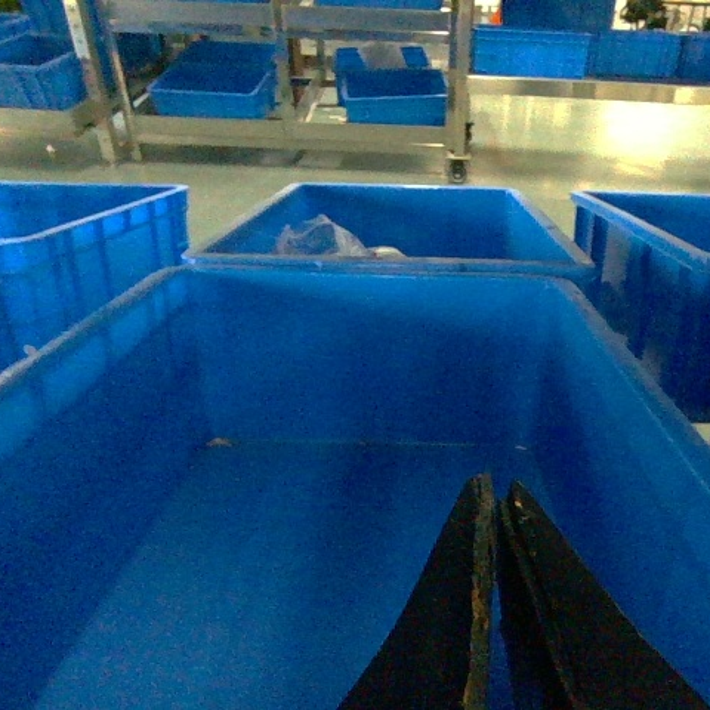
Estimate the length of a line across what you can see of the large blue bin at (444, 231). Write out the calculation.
Actual size ~ 35.1 cm
Opposite edges: (244, 217), (570, 241)
Size in pixels = sqrt((570 - 244)**2 + (241 - 217)**2) = 327 px
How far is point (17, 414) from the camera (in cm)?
28.0
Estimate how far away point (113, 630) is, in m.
0.342
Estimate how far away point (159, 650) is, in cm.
33.5
